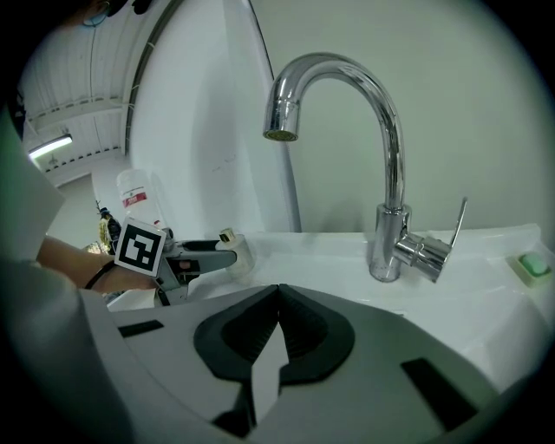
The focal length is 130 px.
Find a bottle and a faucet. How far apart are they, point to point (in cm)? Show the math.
Bottle: at (234, 243), depth ≈ 25.2 cm
Faucet: at (397, 245), depth ≈ 12.7 cm
Difference across the image ≈ 23.5 cm
Depth difference = 25.2 - 12.7 = 12.5 cm
Distance = sqrt(difference across the image^2 + depth difference^2) = sqrt(23.5^2 + 12.5^2) = 26.6 cm
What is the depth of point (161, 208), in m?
0.85
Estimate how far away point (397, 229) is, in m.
0.12
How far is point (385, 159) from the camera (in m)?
0.12
